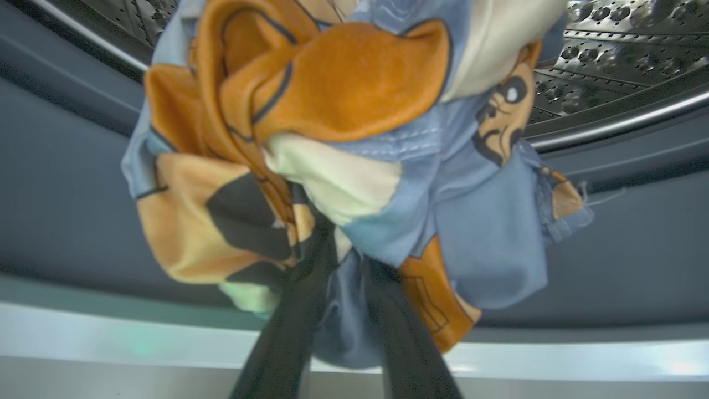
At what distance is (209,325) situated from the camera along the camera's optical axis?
0.145 metres

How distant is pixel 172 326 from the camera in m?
0.141

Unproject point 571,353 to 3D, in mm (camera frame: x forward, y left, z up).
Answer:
(150, -128, -96)

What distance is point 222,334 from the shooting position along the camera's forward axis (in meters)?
0.152

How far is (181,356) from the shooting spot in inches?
5.71

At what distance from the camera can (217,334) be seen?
0.151 m

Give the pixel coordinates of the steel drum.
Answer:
(609, 33)

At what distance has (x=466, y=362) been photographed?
0.169 m

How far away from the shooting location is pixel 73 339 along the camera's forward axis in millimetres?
119

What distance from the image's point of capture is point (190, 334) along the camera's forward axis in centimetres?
14.5

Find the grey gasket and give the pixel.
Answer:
(55, 194)
